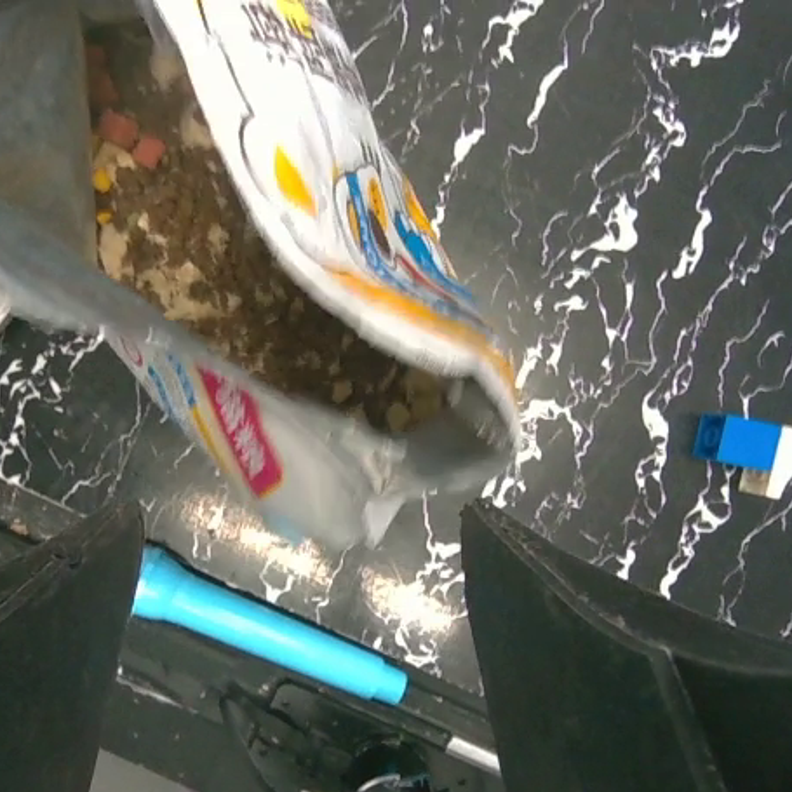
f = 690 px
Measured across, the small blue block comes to 32 millimetres.
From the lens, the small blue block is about 456 millimetres away.
